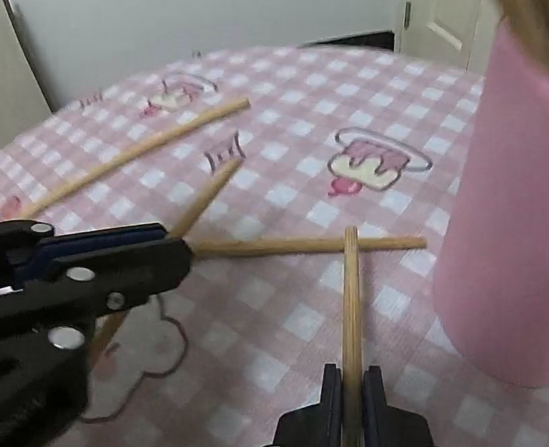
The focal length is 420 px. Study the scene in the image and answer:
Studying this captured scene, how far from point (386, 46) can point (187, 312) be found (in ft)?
5.641

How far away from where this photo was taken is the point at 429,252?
0.553ft

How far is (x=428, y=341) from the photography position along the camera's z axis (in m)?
0.144

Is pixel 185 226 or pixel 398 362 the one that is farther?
pixel 185 226

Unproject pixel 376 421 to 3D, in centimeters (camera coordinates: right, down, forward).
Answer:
(2.3, 4.6, 8.7)

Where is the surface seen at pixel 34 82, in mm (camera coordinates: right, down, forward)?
(-840, -498, 1213)

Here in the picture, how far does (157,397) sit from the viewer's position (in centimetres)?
14.6

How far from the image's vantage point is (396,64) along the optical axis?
27.3 cm

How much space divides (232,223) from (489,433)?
14.0 centimetres

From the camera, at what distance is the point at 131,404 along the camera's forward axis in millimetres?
145

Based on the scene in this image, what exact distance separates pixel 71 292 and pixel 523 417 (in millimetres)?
149

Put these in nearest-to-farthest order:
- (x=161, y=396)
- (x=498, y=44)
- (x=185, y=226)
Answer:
(x=498, y=44), (x=161, y=396), (x=185, y=226)

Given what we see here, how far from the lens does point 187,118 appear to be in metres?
0.259

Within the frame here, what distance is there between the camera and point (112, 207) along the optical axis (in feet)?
0.712

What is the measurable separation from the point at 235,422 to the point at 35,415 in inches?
3.41

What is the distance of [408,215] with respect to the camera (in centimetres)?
18.3

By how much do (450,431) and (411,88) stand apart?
20.8cm

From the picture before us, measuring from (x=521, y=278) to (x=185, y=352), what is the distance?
123mm

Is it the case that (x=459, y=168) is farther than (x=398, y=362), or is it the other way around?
(x=459, y=168)

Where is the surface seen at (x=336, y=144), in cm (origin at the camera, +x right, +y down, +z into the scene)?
(3.3, -4.3, 22.2)

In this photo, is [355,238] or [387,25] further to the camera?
[387,25]

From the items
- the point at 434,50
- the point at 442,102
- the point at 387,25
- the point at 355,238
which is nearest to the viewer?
the point at 355,238

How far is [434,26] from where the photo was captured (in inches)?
51.29
